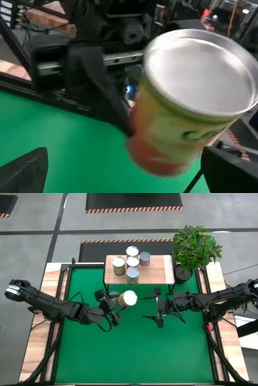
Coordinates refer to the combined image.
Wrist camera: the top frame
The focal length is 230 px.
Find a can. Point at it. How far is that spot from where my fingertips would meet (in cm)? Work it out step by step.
Where the fingertips would meet: at (130, 159), depth ~ 10.9 cm
Can: at (194, 100), depth ~ 12.4 cm
Forward = object depth - fingertip depth = 12.4 - 10.9 = 1.5 cm
Right of the fingertips ~ 3.6 cm
Down from the fingertips ~ -2.9 cm
Distance = sqrt(forward**2 + right**2 + down**2) = sqrt(1.5**2 + 3.6**2 + (-2.9)**2) = 4.9 cm
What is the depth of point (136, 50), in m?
0.23
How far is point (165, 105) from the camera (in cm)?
12.8
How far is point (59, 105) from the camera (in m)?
0.61
